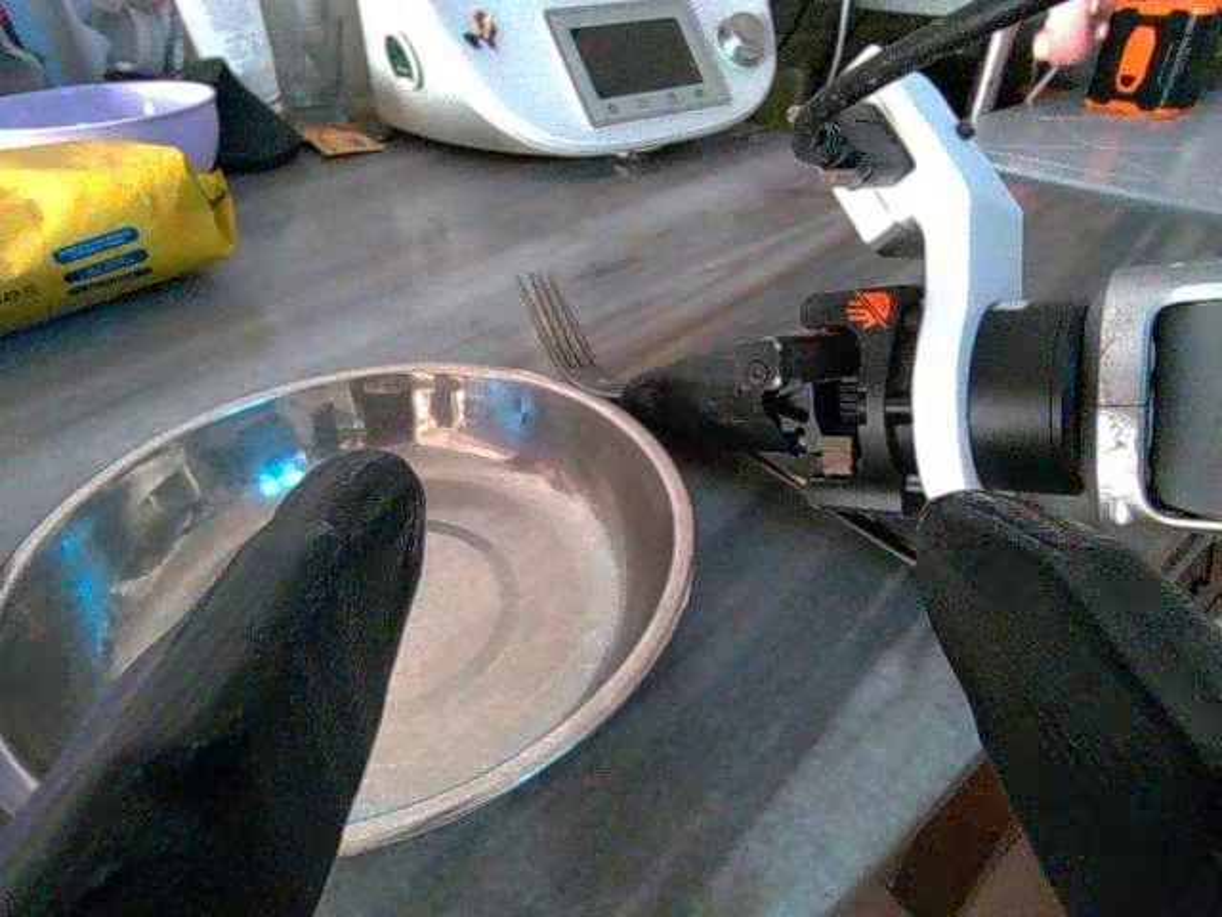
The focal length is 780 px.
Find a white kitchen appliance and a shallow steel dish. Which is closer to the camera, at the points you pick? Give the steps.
White kitchen appliance: at (575, 77), depth ≈ 49.8 cm
Shallow steel dish: at (558, 549), depth ≈ 21.1 cm
Compare the depths: 21.1 < 49.8
Answer: shallow steel dish
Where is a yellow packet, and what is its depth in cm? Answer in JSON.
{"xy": [104, 218], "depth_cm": 32.1}
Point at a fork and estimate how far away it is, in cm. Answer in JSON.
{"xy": [558, 329], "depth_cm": 33.5}
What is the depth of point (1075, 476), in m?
0.17
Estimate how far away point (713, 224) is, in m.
0.44
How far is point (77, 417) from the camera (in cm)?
28.2
